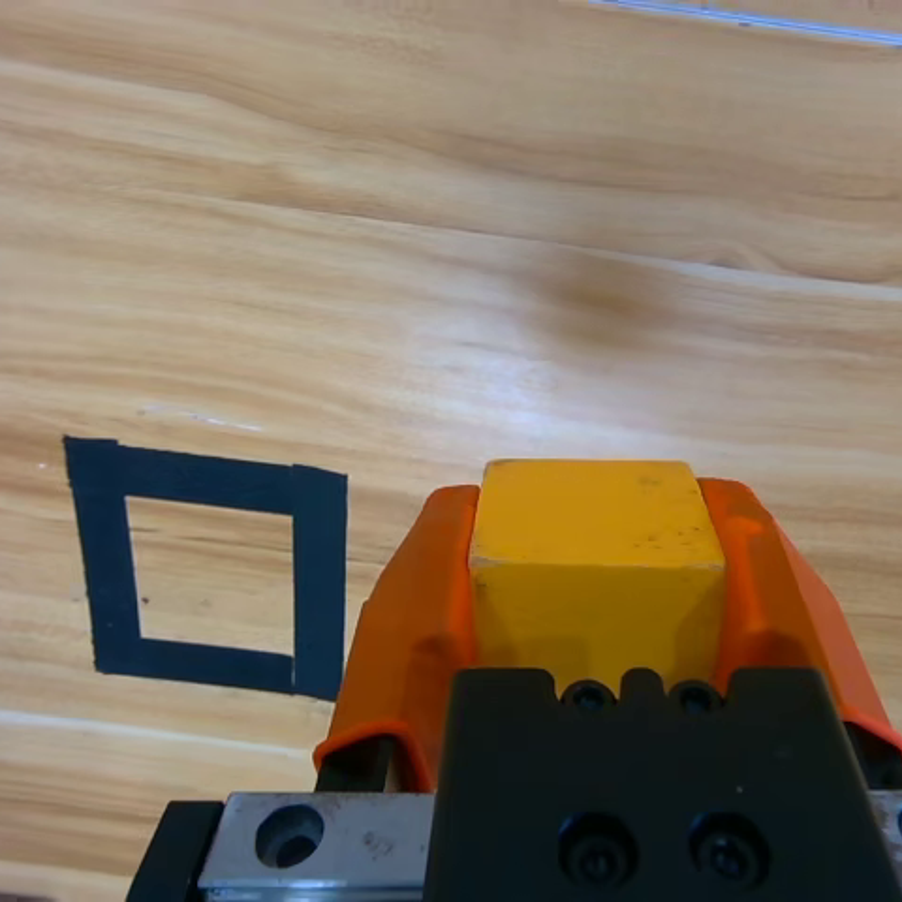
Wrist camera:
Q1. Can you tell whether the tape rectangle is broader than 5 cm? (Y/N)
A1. Y

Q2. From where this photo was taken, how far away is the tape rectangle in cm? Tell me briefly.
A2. I'd estimate 27.7 cm.

